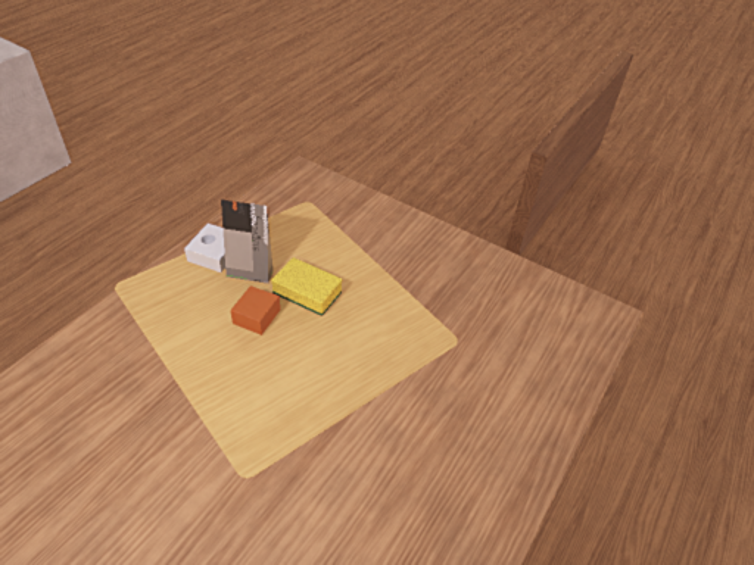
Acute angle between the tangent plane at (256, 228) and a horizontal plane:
78°
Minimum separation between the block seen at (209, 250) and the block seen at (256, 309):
8.2 centimetres
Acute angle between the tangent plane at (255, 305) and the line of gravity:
90°
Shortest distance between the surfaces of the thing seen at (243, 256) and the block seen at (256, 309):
3.9 centimetres
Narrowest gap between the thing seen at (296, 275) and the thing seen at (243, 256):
1.8 centimetres
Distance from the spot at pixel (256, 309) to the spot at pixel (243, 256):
10.7 centimetres
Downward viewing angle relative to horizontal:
46°
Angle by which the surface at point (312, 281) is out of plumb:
90°
